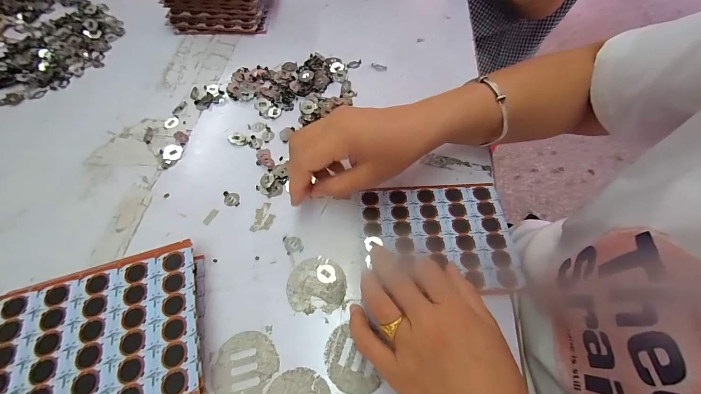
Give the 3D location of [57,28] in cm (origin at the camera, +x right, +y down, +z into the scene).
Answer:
(-46.6, -26.7, 47.0)

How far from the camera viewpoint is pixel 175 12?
47.1 centimetres

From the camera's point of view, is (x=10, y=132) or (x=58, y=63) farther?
(x=58, y=63)

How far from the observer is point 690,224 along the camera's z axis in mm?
175

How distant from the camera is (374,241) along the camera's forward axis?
11.43 inches

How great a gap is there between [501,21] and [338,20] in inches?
16.66

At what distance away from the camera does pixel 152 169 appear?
0.348m

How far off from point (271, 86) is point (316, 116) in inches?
3.32

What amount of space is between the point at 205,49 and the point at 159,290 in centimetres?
38.5

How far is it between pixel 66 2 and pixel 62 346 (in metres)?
0.629

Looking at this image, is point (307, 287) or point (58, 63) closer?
point (307, 287)

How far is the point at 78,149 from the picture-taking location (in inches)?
14.30

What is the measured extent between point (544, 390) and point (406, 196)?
0.770 feet

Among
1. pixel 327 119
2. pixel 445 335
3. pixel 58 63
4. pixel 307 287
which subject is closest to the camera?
pixel 445 335

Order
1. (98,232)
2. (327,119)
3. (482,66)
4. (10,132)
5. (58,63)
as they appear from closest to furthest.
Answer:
1. (327,119)
2. (98,232)
3. (10,132)
4. (58,63)
5. (482,66)

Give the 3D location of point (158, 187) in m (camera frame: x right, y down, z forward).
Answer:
(-0.216, -0.011, 0.335)

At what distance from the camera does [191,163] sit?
348mm

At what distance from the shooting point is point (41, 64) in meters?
0.432

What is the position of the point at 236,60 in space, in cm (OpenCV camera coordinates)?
(-17.2, -20.7, 44.7)

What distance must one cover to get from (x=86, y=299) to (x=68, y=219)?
132mm

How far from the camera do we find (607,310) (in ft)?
0.669

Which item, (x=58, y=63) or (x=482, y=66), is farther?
(x=482, y=66)

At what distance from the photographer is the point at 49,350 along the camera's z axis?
8.63 inches
